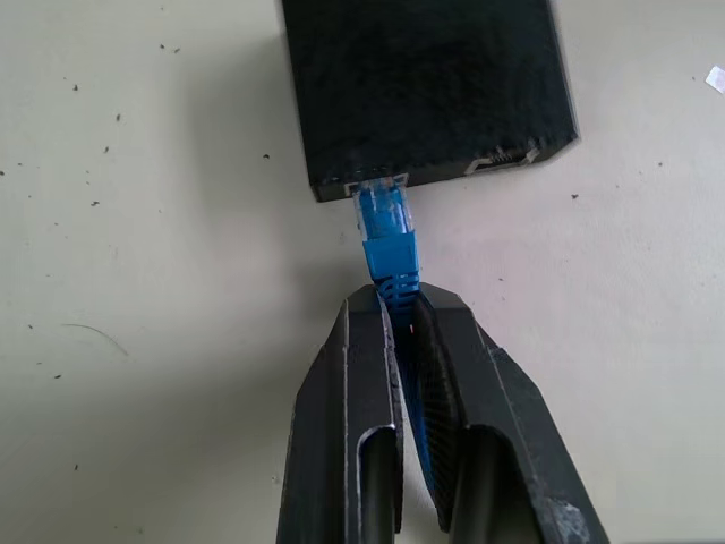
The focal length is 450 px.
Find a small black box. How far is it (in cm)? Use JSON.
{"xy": [424, 90], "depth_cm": 8.5}
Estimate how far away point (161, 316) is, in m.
0.103
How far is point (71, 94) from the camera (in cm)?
10.7
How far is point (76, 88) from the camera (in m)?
0.108
